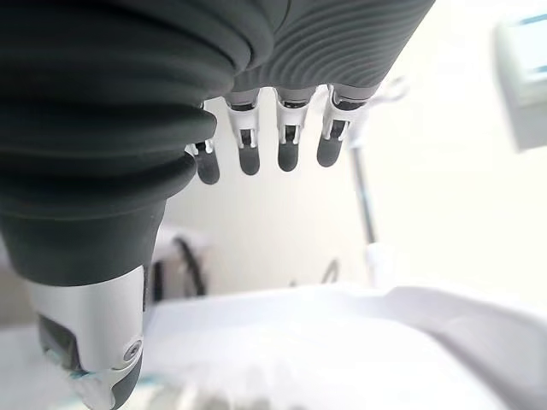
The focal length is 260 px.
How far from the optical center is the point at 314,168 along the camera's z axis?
0.602 meters

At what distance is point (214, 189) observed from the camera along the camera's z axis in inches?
26.78

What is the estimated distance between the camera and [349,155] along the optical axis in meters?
0.582
